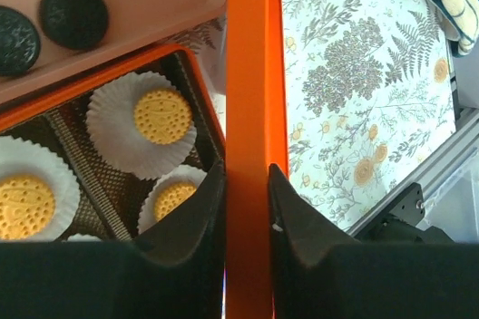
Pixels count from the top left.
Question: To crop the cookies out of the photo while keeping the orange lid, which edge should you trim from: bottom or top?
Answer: Bottom.

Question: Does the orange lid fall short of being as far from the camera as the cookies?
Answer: Yes.

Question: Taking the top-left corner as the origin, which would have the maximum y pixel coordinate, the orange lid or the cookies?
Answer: The cookies.

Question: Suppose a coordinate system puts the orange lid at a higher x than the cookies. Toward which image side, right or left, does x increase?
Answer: Right.

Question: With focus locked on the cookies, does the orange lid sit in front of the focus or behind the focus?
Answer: In front of the focus.

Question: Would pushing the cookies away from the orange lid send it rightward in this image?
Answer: No.

